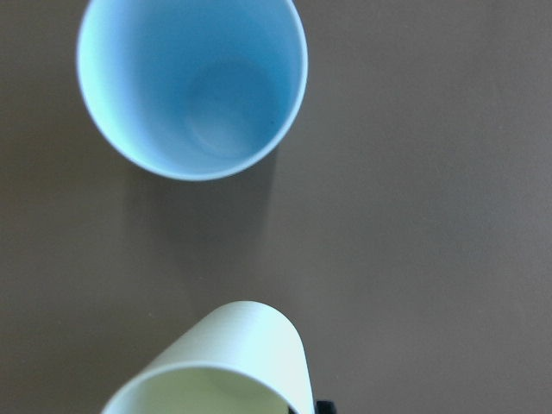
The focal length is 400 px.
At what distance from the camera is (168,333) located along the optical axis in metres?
0.225

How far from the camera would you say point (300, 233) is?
0.217 m

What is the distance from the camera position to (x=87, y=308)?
0.743 ft

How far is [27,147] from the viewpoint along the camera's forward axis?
22.2cm

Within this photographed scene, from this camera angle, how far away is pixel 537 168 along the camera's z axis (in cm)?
20.8

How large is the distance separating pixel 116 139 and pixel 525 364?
23.3 centimetres

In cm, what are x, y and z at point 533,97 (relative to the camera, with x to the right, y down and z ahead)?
(13.3, -5.6, 20.6)

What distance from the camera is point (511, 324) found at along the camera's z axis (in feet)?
0.703

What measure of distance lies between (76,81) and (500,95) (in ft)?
0.743

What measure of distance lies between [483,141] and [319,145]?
0.085 m

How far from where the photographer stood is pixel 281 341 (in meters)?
0.171

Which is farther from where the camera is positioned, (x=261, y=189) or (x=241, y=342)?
(x=261, y=189)

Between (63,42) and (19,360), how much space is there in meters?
0.183

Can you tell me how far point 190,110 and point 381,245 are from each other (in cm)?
12.6

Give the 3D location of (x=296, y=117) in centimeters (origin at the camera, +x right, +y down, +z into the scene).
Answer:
(1.0, -4.7, 21.3)

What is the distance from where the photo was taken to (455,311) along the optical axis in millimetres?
215

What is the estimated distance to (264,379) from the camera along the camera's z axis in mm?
127

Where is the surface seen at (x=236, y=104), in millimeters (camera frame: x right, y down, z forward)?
(-22, -54, 213)

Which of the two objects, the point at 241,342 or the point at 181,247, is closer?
the point at 241,342
